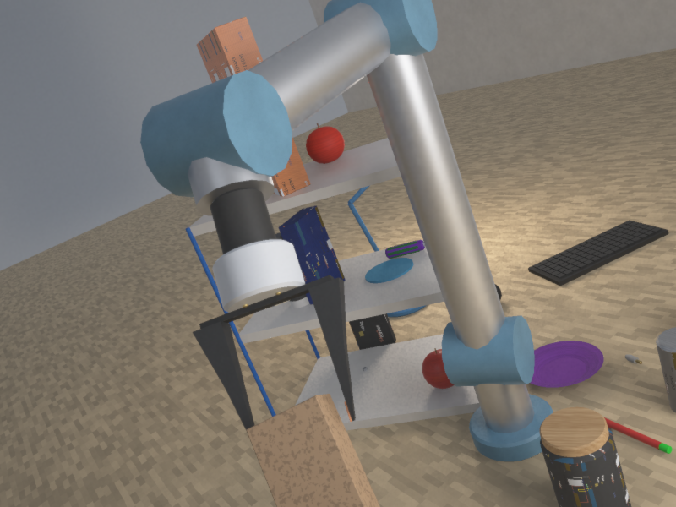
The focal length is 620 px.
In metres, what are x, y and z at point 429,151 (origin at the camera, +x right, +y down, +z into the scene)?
(0.121, -0.135, 0.826)

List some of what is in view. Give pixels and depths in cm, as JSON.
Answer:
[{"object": "pen", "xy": [639, 436], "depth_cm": 90.6}, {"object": "jar", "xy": [582, 460], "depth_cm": 74.7}, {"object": "box", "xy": [311, 246], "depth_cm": 115.5}, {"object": "plate", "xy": [565, 363], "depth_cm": 113.9}]

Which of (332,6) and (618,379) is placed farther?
(618,379)

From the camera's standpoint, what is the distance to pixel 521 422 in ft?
3.18

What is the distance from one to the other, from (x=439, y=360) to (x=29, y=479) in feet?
3.38

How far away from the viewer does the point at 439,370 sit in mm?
1142

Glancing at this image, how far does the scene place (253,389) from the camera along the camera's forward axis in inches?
58.71

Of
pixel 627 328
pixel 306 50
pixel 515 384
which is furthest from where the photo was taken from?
pixel 627 328

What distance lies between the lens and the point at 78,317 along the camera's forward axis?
8.759ft

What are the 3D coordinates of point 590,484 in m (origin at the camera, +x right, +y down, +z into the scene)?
(0.306, 0.280, 0.756)

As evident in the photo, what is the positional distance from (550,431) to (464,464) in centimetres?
24.8

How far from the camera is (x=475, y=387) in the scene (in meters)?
0.98

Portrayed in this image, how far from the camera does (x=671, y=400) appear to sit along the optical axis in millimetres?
928

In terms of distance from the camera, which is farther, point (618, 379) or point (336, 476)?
point (618, 379)

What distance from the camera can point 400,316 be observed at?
1.57 meters

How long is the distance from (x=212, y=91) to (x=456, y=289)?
1.551 feet

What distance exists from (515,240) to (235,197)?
1312 millimetres

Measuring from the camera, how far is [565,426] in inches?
30.90
